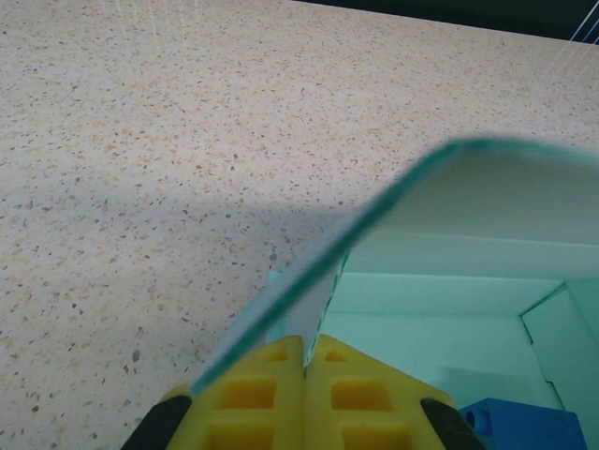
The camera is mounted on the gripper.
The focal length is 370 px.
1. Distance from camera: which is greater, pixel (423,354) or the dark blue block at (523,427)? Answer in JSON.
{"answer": "pixel (423,354)"}
